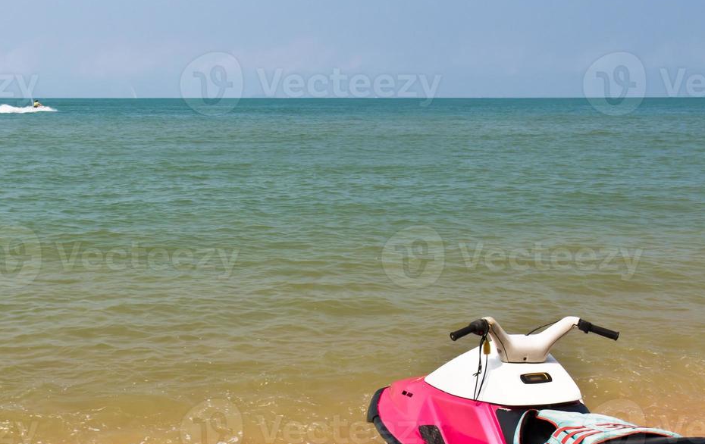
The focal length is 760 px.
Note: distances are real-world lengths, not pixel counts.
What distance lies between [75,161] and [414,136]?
76.3 feet

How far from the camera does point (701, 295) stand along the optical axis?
419 inches

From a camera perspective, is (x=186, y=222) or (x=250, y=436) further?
(x=186, y=222)

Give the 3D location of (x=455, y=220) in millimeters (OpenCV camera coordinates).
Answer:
(2144, -23, 16159)

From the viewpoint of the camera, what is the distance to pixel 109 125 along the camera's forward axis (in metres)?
59.2

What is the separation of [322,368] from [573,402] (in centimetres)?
320

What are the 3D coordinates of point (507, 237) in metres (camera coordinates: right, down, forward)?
(2.87, 0.31, 14.37)

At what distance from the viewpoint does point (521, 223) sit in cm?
1589

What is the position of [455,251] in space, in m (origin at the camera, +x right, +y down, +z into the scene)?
(1.75, 0.51, 13.07)

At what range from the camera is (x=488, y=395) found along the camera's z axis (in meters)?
4.88

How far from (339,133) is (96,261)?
36959 mm

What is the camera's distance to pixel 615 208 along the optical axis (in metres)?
18.0

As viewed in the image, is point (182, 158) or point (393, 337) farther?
point (182, 158)

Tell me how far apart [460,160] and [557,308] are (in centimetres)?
2017

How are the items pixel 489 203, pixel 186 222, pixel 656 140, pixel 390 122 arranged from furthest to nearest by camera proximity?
1. pixel 390 122
2. pixel 656 140
3. pixel 489 203
4. pixel 186 222

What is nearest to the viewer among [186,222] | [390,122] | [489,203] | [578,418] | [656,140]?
[578,418]

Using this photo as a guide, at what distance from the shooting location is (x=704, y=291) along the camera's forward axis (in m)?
10.8

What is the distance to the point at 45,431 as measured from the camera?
20.0 feet

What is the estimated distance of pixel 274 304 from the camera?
9.63 meters

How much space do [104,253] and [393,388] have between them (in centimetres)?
801

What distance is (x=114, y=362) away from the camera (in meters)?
7.54

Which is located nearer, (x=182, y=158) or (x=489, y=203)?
(x=489, y=203)

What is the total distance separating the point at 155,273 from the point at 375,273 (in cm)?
328
